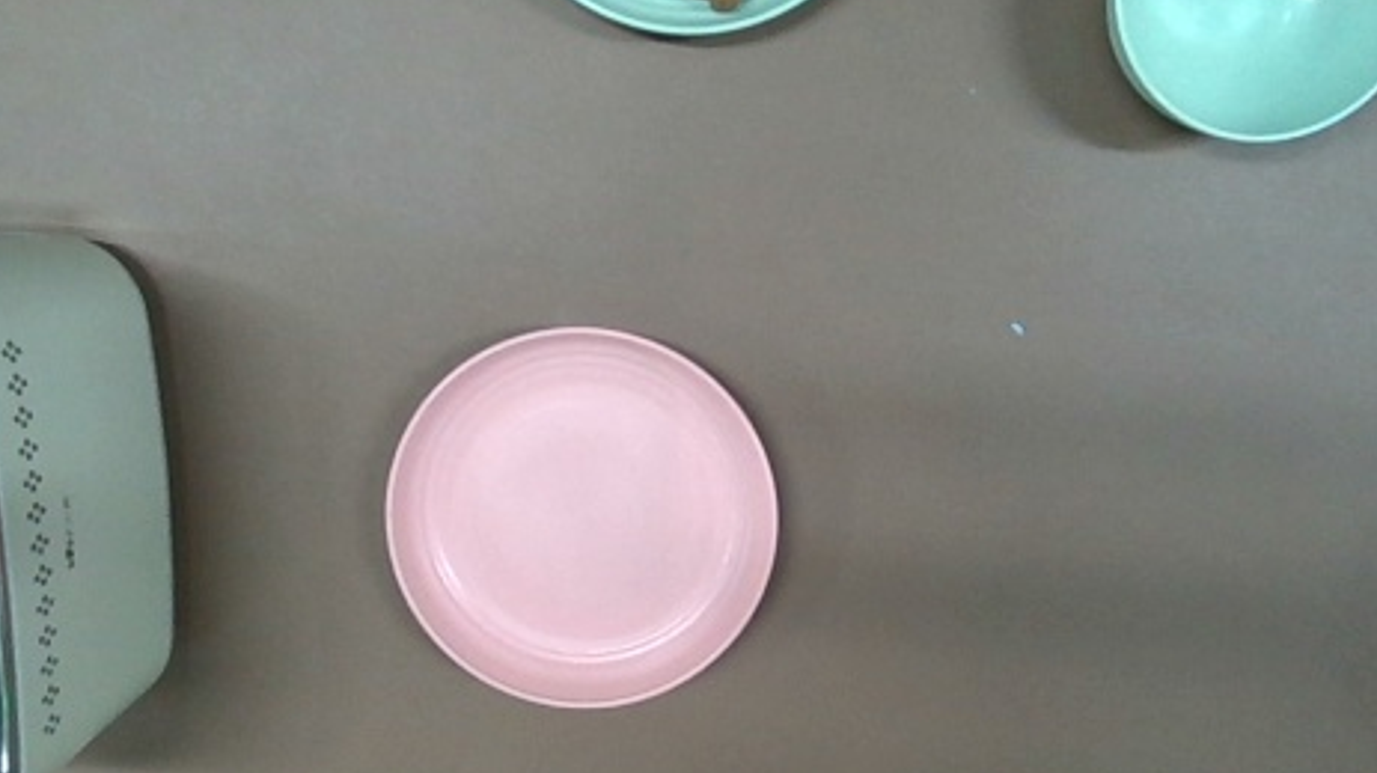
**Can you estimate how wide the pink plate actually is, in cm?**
Probably around 20.3 cm.

